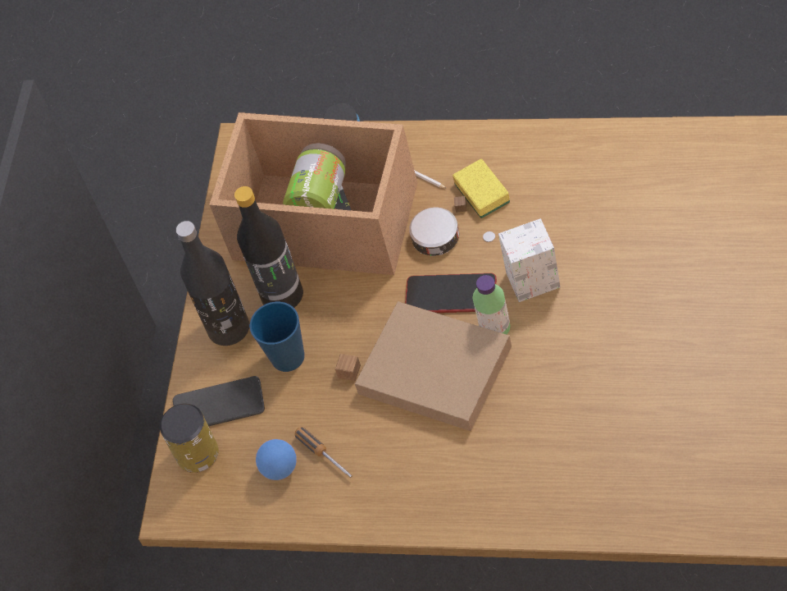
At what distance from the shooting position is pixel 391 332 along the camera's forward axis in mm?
3190

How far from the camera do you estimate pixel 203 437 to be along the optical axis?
3.08 m

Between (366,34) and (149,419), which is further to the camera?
(366,34)

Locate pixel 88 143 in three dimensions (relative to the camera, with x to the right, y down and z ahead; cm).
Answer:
(-73.7, -36.7, 455.8)

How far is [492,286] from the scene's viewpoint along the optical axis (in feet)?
10.12

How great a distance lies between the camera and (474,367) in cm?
312.6

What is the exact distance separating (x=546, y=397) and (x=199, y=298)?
1.967ft

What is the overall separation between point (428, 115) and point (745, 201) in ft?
4.31

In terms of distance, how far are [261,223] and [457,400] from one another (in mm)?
436

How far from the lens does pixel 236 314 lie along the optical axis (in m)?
3.22

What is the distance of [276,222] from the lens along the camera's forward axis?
3.16 metres

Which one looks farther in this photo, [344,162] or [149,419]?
[149,419]

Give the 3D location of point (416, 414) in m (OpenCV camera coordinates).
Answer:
(0.037, 0.198, 3.136)

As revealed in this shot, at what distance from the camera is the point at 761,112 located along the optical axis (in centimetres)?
428.6

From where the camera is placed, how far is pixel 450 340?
3.16 metres

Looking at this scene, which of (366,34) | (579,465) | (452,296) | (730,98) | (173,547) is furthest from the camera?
(366,34)

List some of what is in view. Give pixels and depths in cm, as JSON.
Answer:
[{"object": "jar", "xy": [316, 177], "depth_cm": 323.0}, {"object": "phone", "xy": [226, 400], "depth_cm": 320.1}]

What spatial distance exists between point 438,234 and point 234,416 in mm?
475
